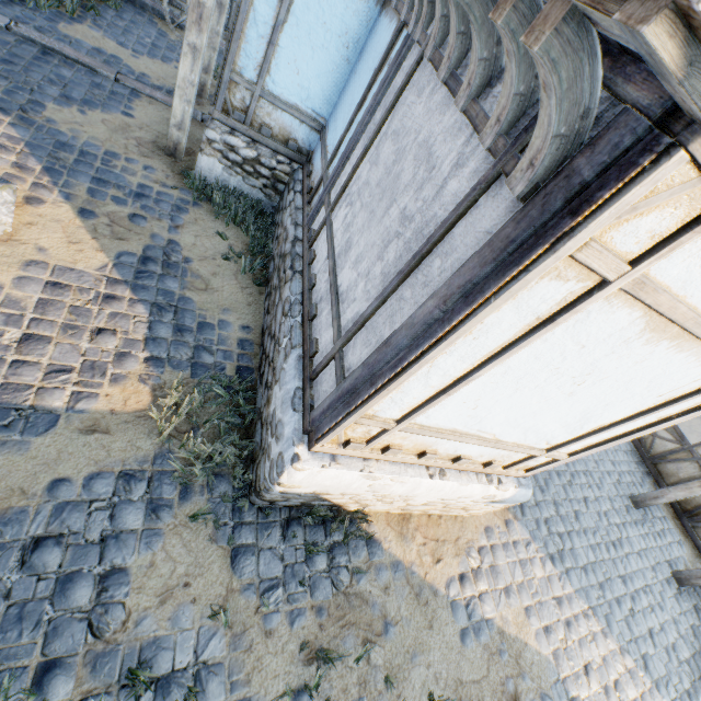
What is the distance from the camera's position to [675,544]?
24.5 ft

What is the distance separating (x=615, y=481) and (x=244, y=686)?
322 inches

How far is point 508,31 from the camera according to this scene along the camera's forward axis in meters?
1.54

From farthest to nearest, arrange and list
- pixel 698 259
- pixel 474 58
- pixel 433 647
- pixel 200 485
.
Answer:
pixel 433 647
pixel 200 485
pixel 474 58
pixel 698 259

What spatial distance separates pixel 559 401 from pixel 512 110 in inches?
81.9

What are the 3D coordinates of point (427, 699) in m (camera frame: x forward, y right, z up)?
(3.40, 0.75, -3.39)

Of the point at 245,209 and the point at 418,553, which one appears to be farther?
the point at 245,209

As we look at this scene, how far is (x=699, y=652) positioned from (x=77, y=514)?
31.0ft

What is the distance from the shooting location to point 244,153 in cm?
557

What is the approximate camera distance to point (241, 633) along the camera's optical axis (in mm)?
2949

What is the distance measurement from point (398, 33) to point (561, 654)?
756 cm

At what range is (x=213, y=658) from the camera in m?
2.77

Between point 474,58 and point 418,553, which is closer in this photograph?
point 474,58

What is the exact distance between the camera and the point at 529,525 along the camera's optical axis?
18.0ft

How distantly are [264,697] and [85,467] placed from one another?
7.84 ft

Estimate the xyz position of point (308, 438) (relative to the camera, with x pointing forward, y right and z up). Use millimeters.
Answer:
(3135, -377, -789)

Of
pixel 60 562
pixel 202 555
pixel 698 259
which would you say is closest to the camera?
pixel 698 259

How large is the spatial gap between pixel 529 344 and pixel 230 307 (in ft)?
12.7

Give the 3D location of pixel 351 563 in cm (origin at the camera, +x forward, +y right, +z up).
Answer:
(374, 1, -227)

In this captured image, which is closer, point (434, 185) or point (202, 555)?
point (434, 185)

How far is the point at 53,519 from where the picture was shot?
8.98 ft

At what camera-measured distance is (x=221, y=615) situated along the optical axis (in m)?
2.83

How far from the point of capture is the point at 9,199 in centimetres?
381
